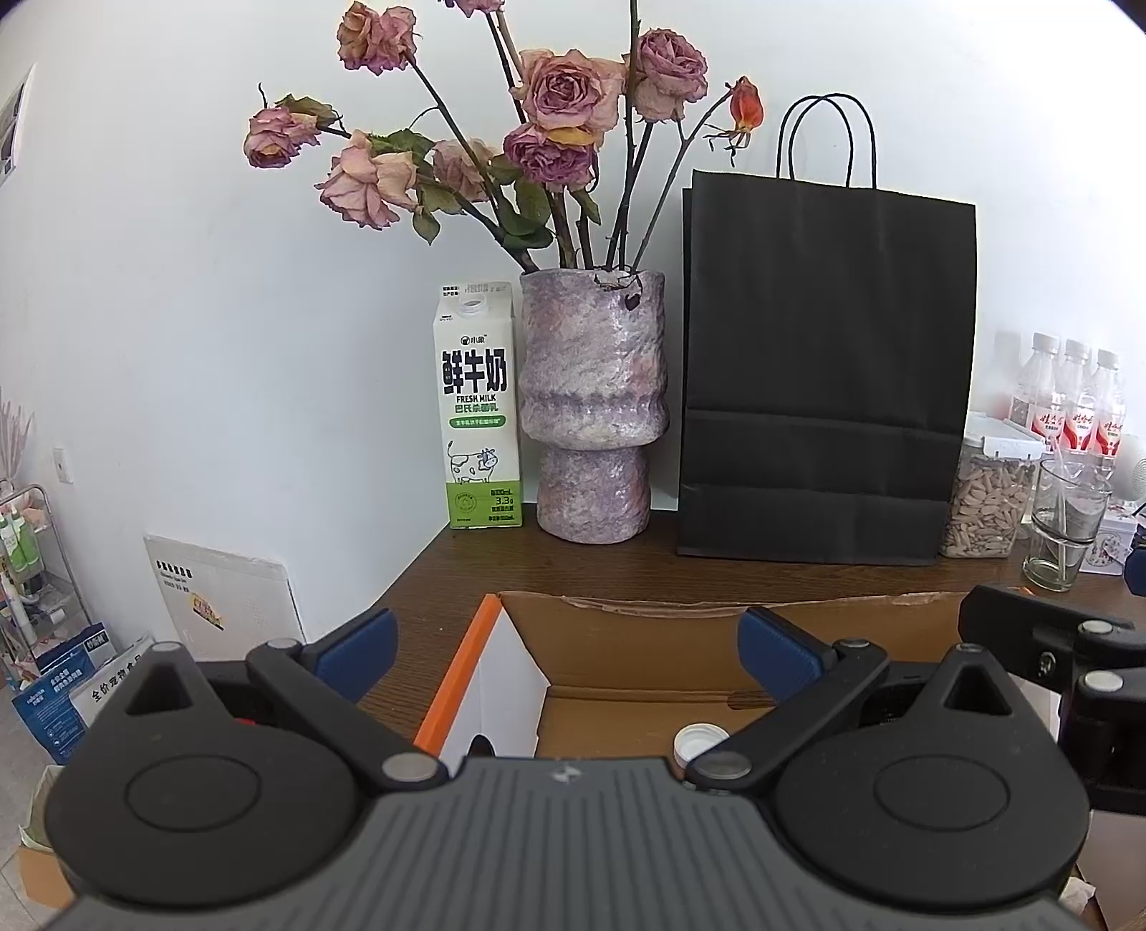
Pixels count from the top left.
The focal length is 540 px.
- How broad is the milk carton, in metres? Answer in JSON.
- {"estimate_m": 0.071}
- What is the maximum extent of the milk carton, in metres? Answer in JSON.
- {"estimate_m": 0.237}
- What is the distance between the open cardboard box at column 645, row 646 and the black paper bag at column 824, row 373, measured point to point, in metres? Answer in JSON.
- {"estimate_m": 0.271}
